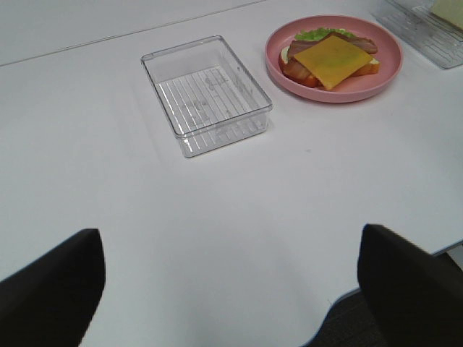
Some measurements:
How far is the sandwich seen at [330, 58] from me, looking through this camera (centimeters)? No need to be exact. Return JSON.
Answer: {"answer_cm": 54}
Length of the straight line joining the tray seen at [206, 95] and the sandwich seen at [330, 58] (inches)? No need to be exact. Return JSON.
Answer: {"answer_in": 8}
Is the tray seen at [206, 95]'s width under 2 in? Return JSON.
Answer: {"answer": false}
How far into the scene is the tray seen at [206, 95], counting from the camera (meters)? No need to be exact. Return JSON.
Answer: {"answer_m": 0.55}
